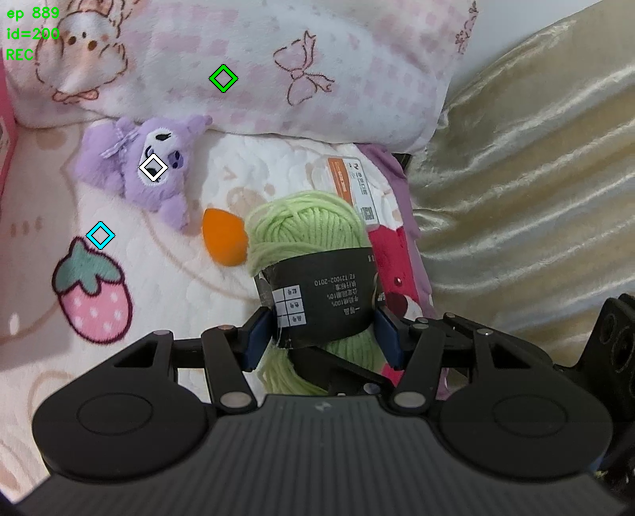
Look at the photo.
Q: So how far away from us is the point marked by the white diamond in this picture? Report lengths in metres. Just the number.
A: 0.194
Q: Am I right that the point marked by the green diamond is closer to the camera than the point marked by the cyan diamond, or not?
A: Nope.
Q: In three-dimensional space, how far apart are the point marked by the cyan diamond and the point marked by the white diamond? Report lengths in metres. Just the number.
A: 0.069
